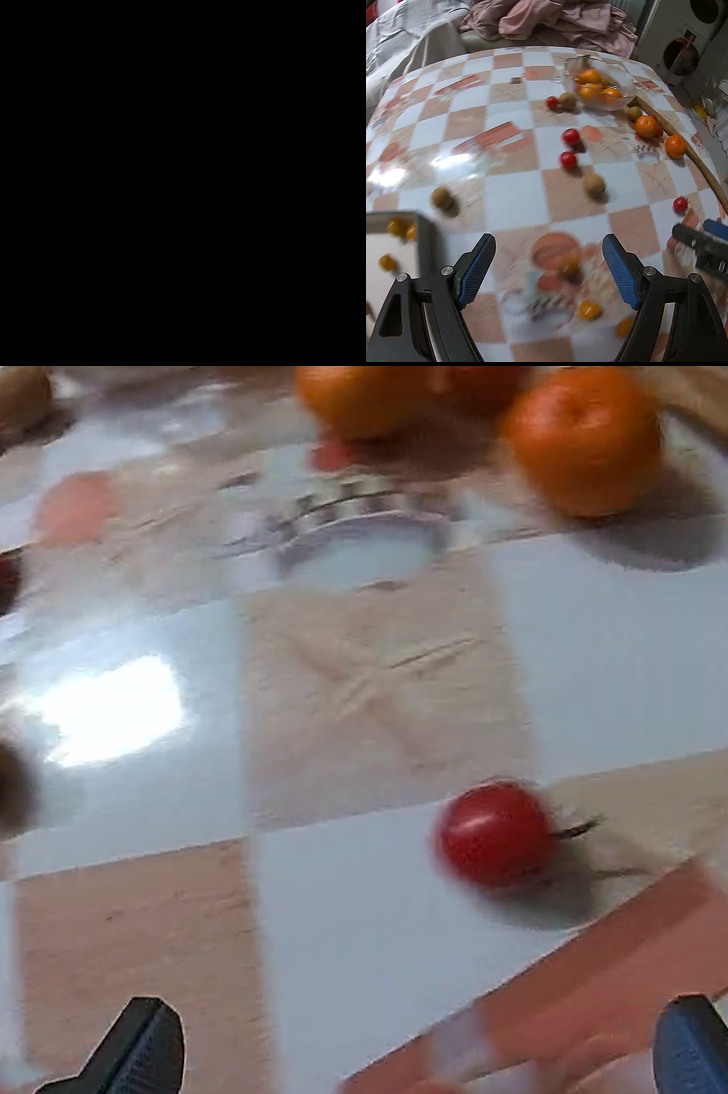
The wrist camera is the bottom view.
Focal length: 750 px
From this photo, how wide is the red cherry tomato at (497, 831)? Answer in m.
0.024 m.

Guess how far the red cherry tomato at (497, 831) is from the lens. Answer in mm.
142 mm.

